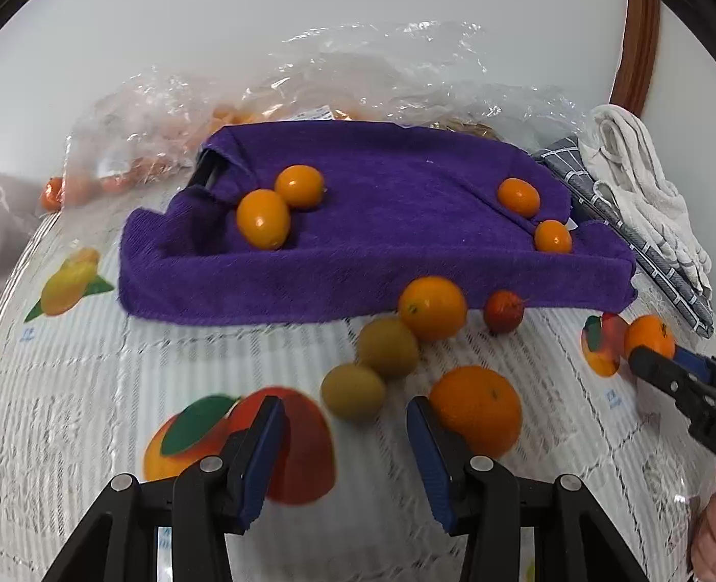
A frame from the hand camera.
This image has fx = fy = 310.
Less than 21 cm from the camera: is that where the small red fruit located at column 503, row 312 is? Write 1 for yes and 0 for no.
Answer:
1
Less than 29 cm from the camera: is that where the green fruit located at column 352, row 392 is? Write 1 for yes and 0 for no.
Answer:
1
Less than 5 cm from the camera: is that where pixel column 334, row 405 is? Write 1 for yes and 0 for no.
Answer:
0
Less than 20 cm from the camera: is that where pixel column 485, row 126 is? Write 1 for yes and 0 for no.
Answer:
0
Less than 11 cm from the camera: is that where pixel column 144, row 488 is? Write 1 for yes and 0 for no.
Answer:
1
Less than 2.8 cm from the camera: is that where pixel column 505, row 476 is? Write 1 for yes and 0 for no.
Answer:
0
